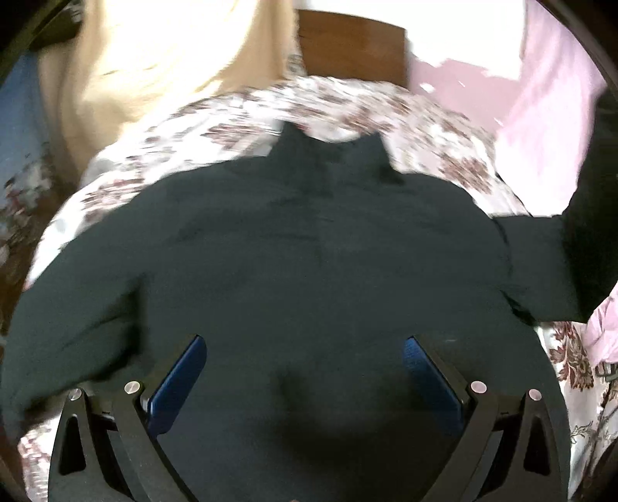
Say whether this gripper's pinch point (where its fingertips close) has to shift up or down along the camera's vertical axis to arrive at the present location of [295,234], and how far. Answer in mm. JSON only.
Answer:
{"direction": "up", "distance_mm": 74}

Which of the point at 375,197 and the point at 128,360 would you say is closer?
the point at 128,360

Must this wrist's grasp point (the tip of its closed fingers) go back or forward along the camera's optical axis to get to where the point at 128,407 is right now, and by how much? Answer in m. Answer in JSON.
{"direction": "back", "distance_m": 0.080}

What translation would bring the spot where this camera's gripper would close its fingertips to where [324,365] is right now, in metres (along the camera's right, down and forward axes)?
(0.016, 0.044, 0.053)

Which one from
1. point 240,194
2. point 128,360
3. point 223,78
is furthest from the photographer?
point 223,78

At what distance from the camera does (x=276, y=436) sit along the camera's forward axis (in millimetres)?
142

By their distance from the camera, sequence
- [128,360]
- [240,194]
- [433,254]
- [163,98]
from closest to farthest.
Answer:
[128,360]
[433,254]
[240,194]
[163,98]

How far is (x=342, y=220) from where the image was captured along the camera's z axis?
0.943 feet

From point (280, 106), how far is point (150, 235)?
2.210 feet

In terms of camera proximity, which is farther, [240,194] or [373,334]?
[240,194]

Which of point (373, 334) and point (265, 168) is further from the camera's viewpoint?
point (265, 168)

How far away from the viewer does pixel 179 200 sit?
27.1cm

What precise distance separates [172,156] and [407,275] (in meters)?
0.484

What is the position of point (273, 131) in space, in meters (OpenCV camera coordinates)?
(-0.071, -0.304, 0.463)

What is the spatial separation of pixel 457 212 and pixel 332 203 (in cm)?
19.1

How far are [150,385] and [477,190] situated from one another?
0.590m

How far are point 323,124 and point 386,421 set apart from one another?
1.962 feet

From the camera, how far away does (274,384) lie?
0.169 metres

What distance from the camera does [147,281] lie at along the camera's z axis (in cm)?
20.7

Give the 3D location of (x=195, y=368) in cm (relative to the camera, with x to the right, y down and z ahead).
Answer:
(-5.0, 4.6, 9.4)

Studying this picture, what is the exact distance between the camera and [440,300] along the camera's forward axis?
0.727 feet

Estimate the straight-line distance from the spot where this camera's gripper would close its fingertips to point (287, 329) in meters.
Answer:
0.076

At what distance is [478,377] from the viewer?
0.172m

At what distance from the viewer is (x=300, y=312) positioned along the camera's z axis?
21.4 cm

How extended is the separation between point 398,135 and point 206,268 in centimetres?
57.3

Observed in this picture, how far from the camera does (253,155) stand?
41.9 cm

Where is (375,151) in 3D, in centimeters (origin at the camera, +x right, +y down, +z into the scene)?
(11.0, -18.4, 32.9)
